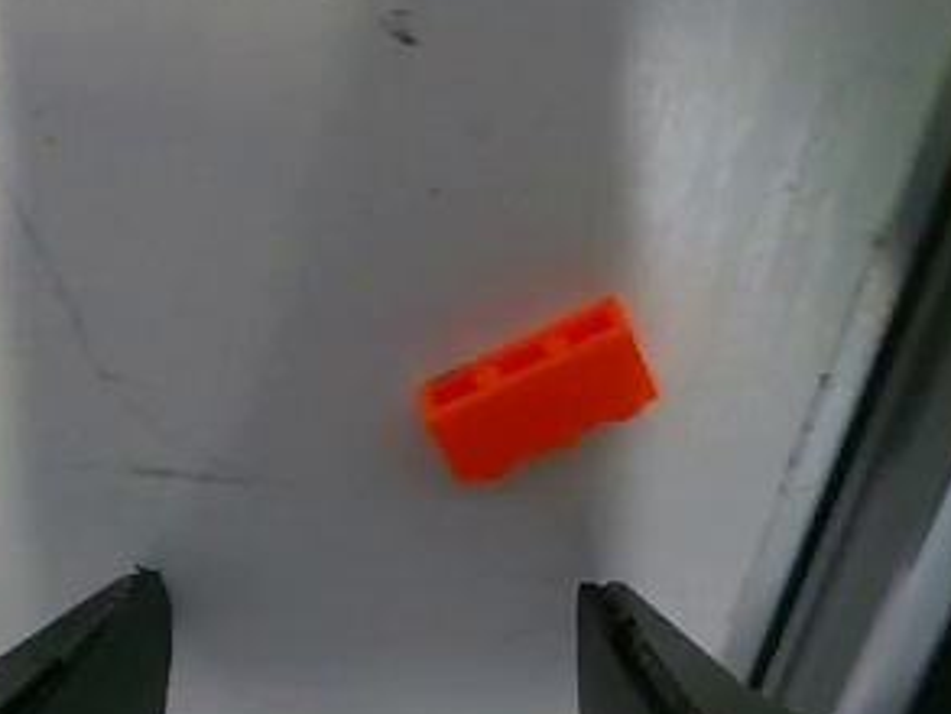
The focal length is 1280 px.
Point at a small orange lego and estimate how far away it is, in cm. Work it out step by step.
Position in the image: (524, 400)
Endpoints: (436, 441), (637, 349)
Size in the image = sqrt((637 - 436)^2 + (441 - 349)^2) = 221 px
Physical size ≈ 2.4 cm
Distance from the camera = focal length * physical size / size in the image = 1280 * 2.4 / 221 = 13.9 cm
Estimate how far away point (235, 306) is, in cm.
13.3
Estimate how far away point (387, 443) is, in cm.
14.3
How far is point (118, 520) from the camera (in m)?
0.145
